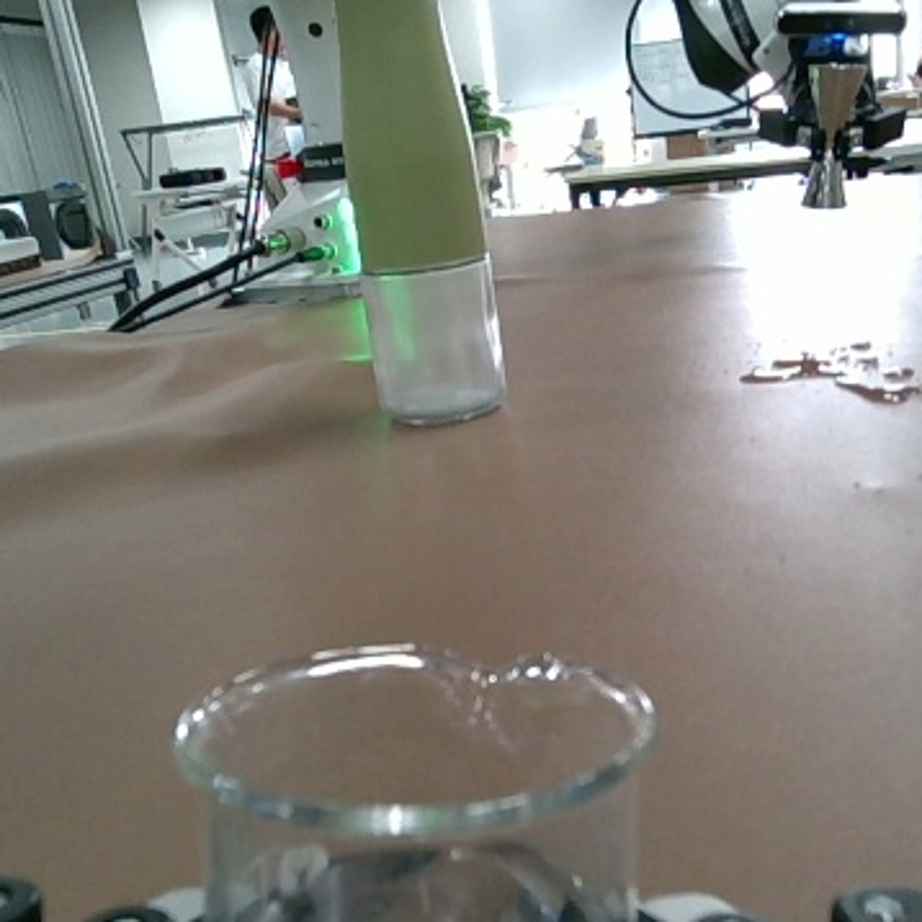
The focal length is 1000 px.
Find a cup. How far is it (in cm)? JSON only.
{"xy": [423, 915], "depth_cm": 10.6}
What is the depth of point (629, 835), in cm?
12.0
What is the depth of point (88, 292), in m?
1.802
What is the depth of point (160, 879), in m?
0.221
